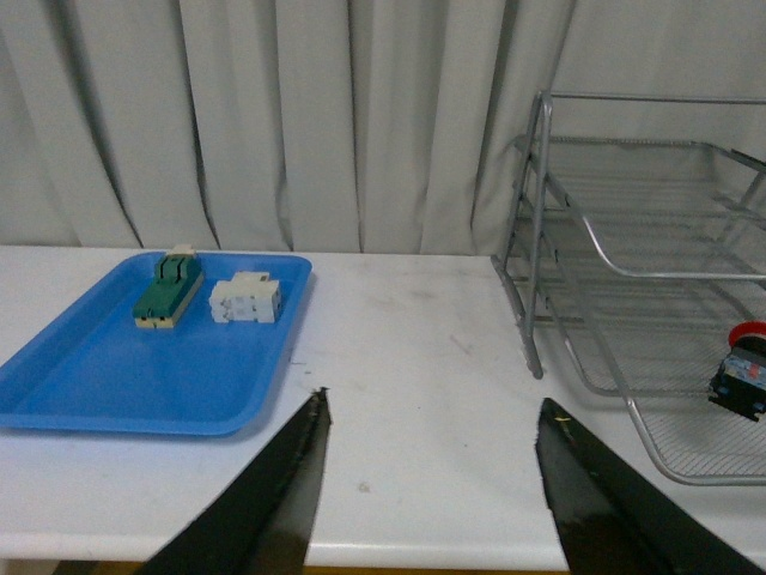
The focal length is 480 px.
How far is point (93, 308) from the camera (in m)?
0.57
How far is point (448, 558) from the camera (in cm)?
34.1
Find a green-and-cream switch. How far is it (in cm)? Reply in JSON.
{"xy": [166, 291], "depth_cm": 58.4}
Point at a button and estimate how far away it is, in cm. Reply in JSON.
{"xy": [742, 374], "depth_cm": 33.2}
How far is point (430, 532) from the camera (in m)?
0.35
